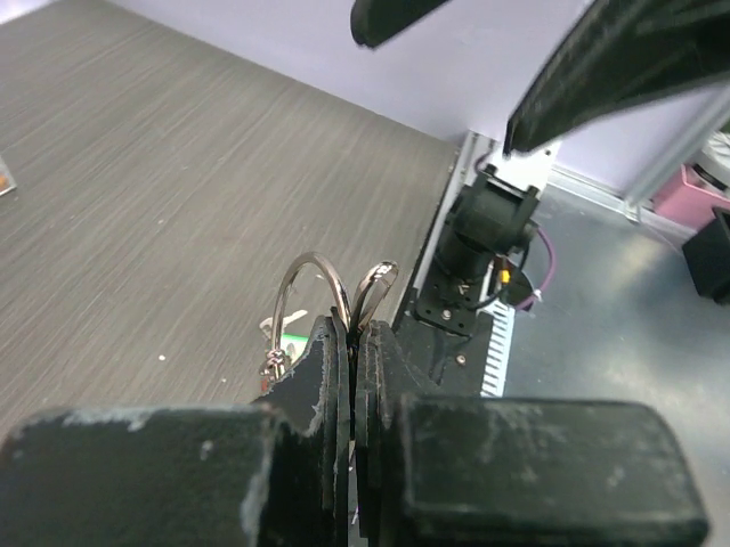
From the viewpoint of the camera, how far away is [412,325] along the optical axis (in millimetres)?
500

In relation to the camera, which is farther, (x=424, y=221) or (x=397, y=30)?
(x=424, y=221)

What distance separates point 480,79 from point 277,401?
70.9 cm

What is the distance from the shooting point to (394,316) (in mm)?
505

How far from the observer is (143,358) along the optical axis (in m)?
0.41

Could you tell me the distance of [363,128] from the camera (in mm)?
703

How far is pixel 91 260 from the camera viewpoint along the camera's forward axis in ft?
1.51

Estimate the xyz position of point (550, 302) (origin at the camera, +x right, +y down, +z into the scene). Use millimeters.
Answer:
(233, 33, 565)

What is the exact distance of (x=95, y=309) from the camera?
1.414 feet

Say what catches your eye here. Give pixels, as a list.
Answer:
- keyring (337,288)

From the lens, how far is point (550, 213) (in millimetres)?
675

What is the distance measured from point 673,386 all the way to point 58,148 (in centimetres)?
79.5

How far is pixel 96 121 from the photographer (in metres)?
0.58

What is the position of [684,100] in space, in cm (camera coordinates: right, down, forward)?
(44.1, -24.3, 61.2)

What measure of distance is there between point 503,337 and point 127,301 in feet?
1.33

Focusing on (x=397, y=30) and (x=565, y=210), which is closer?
(x=397, y=30)

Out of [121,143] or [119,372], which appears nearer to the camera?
[119,372]

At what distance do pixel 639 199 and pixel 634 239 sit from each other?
0.285ft
